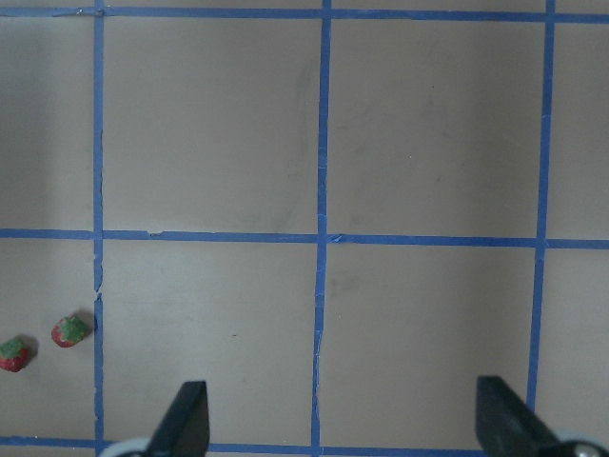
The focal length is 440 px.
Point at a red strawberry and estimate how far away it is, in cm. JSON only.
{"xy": [13, 351], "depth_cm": 46.7}
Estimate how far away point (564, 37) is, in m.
0.460
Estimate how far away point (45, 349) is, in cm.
48.9
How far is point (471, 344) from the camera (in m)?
0.484
